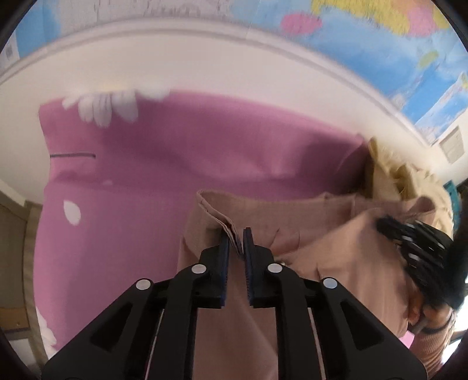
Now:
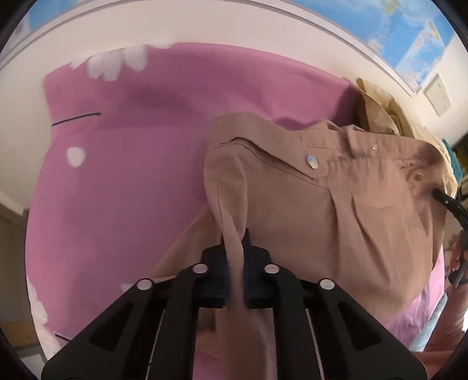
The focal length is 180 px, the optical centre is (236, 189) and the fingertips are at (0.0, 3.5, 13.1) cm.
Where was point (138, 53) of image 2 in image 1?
[129, 104]
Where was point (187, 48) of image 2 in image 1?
[183, 102]
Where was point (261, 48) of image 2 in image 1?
[268, 101]
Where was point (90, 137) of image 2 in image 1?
[85, 194]
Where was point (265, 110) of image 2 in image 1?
[264, 169]
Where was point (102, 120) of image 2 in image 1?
[97, 166]
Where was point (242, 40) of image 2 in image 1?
[247, 91]
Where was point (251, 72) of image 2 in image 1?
[252, 131]
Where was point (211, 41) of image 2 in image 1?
[211, 90]
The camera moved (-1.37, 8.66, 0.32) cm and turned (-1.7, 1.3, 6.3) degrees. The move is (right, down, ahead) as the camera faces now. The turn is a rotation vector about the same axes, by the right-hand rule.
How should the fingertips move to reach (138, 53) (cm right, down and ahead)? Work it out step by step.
Match in image 1: (129, 104)
Lens distortion: too large to triangulate
Depth ≈ 16.7 cm
Right of the camera ≈ -13.6 cm
Down from the camera ≈ -19.0 cm
Offset = (right, down, depth) - fingertips = (-13.6, -19.0, 16.7) - (0.0, 3.5, 13.1) = (-13.6, -22.5, 3.6) cm
If I closed now, would that point be between the fingertips? no
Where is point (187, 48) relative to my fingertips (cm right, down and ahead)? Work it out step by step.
Match in image 1: (183, 102)
Lens distortion: too large to triangulate
Depth ≈ 18.3 cm
Right of the camera ≈ -6.6 cm
Down from the camera ≈ -19.3 cm
Offset = (right, down, depth) - fingertips = (-6.6, -19.3, 18.3) - (0.0, 3.5, 13.1) = (-6.6, -22.8, 5.2) cm
If I closed now, would that point be between the fingertips? no
